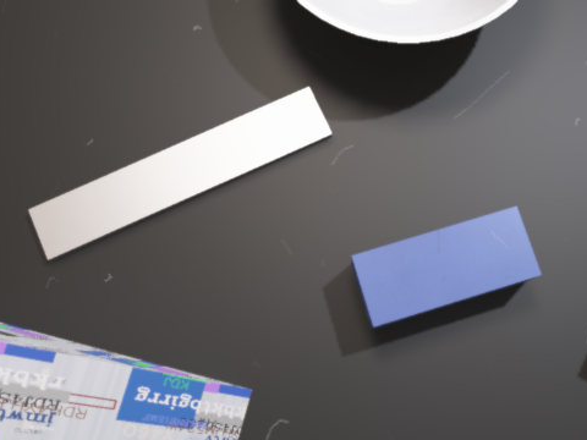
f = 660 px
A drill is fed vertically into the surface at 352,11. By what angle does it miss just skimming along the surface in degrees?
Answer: 43 deg
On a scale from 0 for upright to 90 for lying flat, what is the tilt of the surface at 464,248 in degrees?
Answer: 90 deg
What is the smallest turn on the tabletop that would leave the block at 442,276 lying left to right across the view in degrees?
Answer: 16 deg
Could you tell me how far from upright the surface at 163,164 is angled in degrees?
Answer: 90 deg
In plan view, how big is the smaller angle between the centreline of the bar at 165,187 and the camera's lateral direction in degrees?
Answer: 24 deg
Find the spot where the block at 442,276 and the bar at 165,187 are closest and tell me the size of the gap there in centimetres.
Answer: 5.2cm
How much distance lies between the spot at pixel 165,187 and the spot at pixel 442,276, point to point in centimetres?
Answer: 11.7cm
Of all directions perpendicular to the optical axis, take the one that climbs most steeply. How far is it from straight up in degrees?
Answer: 77 deg
